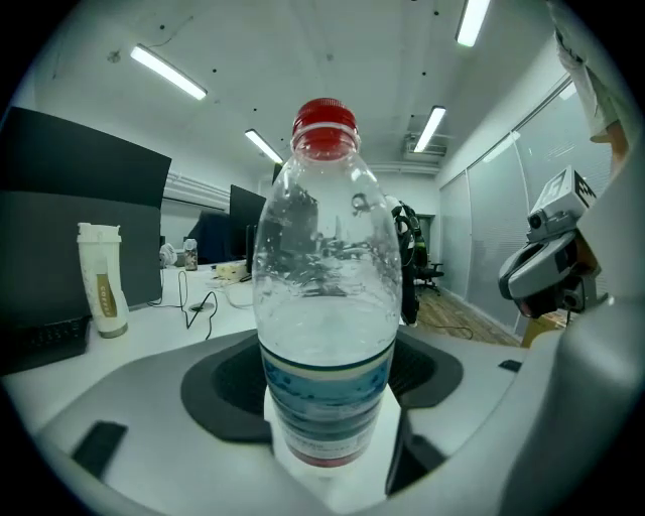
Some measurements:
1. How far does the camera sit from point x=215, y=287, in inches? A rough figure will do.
19 inches
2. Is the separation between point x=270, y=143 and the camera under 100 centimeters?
no
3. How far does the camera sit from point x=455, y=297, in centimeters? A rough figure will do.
225 centimeters
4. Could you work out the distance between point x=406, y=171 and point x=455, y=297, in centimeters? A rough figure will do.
294 centimeters
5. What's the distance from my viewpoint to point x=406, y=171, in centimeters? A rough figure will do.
309 centimeters
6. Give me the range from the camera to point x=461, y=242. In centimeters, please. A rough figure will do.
221 centimeters
